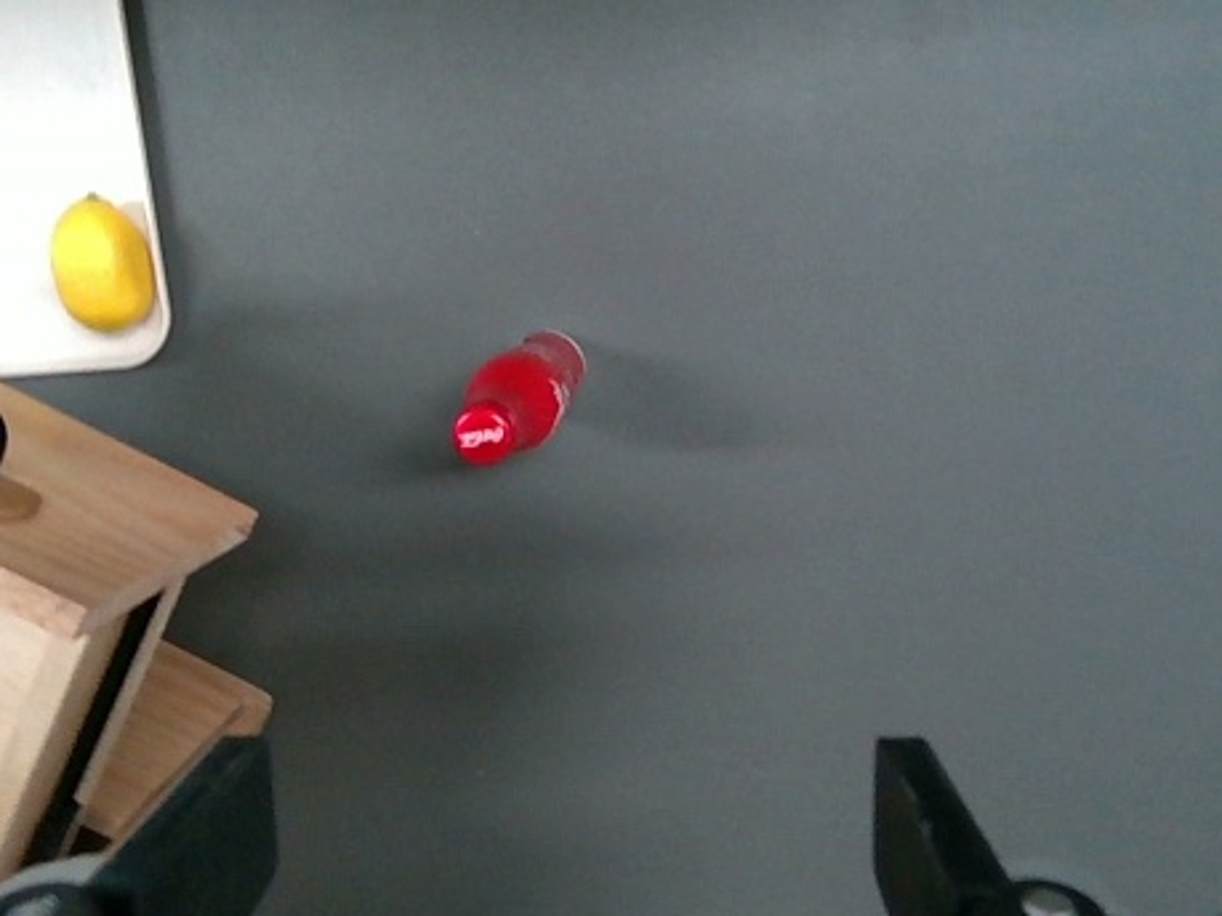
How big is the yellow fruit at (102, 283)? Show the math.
True span ≈ 8.1 cm
Opposite edges: (102, 198), (102, 331)
Apparent span = 331 - 198 = 133 px
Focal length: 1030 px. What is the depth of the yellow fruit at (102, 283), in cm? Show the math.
Depth = focal length * true span / apparent span = 1030 * 8.1 / 133 = 62.7 cm
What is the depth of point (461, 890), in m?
0.730
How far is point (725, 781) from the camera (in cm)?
70.3
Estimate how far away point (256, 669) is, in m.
0.705
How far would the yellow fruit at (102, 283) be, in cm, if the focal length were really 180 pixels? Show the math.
Depth = focal length * true span / apparent span = 180 * 8.1 / 133 = 11.0 cm
